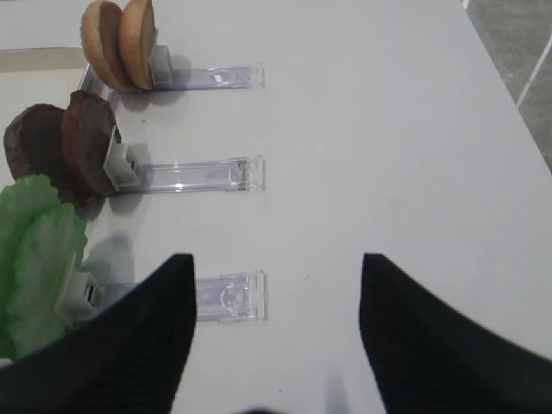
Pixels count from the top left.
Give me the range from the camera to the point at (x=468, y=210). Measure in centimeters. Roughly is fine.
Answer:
38 centimeters.
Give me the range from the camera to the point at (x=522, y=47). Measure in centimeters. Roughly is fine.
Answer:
179 centimeters.
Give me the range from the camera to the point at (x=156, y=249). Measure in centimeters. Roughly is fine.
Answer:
35 centimeters.
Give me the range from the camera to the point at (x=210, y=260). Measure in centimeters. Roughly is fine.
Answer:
35 centimeters.
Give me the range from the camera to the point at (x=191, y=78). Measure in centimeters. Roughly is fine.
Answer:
48 centimeters.
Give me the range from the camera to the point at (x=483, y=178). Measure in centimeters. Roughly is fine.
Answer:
40 centimeters.
